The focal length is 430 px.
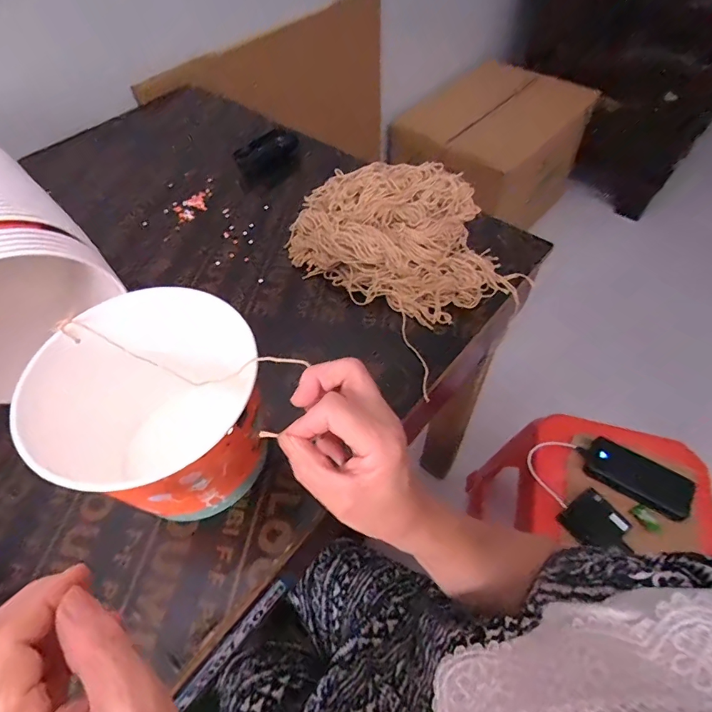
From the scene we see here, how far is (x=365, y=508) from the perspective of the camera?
269 millimetres

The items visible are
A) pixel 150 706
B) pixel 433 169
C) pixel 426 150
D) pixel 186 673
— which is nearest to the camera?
pixel 150 706

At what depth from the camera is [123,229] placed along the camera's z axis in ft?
2.043

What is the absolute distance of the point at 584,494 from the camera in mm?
673

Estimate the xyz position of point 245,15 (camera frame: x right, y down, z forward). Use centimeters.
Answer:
(-19.6, -60.4, 75.7)

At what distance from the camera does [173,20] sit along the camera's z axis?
79.0cm

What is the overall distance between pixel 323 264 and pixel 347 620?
0.477 meters

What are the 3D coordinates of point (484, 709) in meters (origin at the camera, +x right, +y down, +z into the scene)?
(0.074, 0.204, 0.247)

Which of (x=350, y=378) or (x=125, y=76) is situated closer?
(x=350, y=378)

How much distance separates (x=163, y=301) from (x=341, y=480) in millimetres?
209

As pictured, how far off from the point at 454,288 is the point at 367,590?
0.420 metres

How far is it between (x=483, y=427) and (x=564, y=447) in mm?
742

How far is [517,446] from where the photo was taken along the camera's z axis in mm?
966

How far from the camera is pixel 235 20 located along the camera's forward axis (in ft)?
2.539

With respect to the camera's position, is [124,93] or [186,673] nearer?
[186,673]

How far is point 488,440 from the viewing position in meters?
1.501

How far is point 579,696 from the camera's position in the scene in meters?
0.218

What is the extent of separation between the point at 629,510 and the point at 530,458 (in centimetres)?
16.3

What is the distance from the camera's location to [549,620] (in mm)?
276

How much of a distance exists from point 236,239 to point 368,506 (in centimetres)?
45.4

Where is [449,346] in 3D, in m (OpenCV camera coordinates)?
(0.109, -0.011, 0.497)

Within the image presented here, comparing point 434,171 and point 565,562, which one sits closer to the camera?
point 565,562

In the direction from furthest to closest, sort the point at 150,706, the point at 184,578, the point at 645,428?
the point at 645,428, the point at 184,578, the point at 150,706
